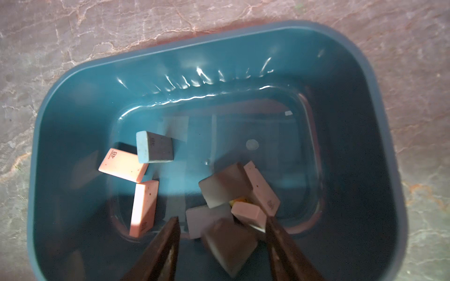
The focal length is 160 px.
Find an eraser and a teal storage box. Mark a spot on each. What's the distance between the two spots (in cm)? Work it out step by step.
Eraser: at (121, 164), depth ≈ 16.5 cm
Teal storage box: at (268, 95), depth ≈ 16.3 cm
Offset across the image ≈ 16.7 cm
Depth offset = 16.5 - 16.3 = 0.2 cm
Total distance = √(offset across the image² + depth offset²) = √(16.7² + 0.2²) = 16.7 cm
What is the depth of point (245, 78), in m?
0.155
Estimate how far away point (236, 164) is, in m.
0.127
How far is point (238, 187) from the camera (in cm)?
12.7
